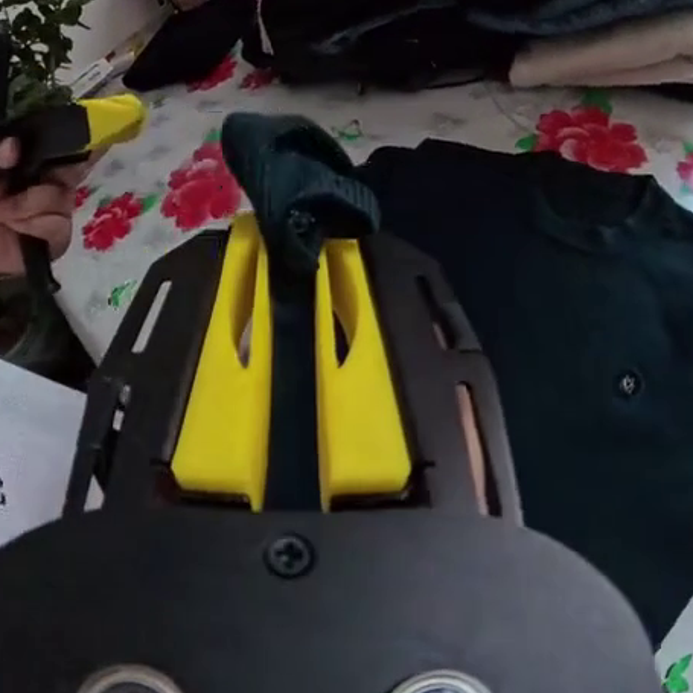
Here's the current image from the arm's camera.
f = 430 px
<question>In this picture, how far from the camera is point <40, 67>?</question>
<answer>63cm</answer>
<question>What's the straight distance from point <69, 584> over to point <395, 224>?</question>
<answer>54cm</answer>
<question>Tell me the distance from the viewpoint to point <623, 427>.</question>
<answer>39cm</answer>
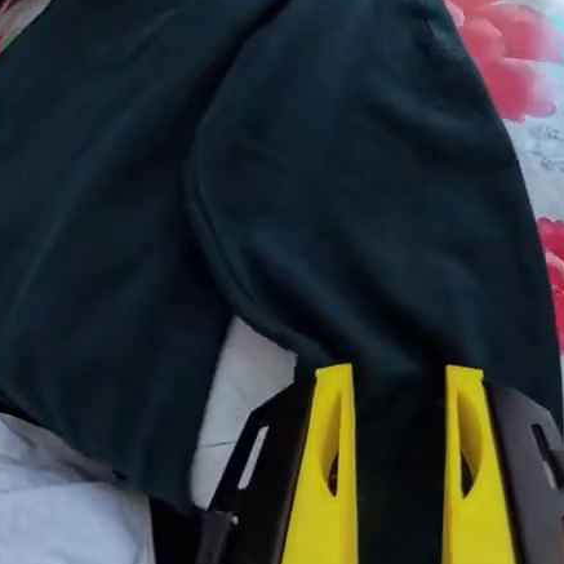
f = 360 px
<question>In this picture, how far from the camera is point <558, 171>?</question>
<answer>21cm</answer>
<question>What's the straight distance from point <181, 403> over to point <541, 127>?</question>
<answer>32cm</answer>
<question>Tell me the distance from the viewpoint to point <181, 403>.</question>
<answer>24cm</answer>
